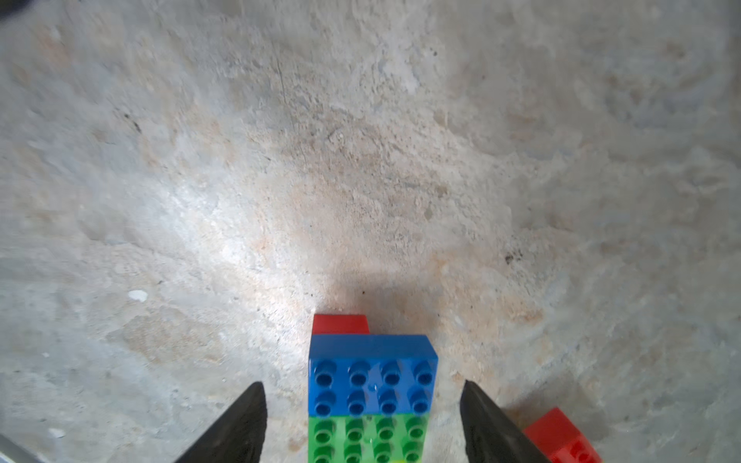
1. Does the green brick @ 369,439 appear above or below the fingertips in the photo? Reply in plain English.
The green brick @ 369,439 appears below the fingertips in the photo.
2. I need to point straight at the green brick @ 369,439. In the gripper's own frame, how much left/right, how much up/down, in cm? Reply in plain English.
Aligning the claw with the green brick @ 369,439 in gripper coordinates takes 0.4 cm right and 5.6 cm down.
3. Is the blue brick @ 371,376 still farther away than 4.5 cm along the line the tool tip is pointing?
no
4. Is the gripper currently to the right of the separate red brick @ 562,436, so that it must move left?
no
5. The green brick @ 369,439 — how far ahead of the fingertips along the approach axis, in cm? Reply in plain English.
Along the tool axis, the green brick @ 369,439 sits beyond the tool tip by 1.5 cm.
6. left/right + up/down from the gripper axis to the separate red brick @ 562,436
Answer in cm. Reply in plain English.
The in-plane displacement from the gripper axis to the separate red brick @ 562,436 amounts to 12.0 cm right and 7.7 cm down.
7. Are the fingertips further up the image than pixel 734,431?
Yes.
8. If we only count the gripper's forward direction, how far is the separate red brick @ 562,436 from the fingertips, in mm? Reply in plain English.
The axial distance from the jaws to the separate red brick @ 562,436 is 29 mm.
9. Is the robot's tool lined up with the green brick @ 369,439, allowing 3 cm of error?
no
